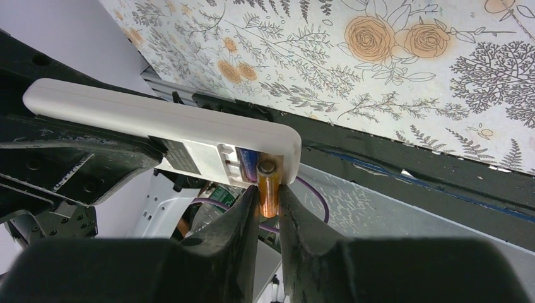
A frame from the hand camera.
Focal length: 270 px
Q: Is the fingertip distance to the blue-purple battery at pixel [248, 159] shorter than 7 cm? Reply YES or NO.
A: YES
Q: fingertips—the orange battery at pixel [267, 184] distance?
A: 24 mm
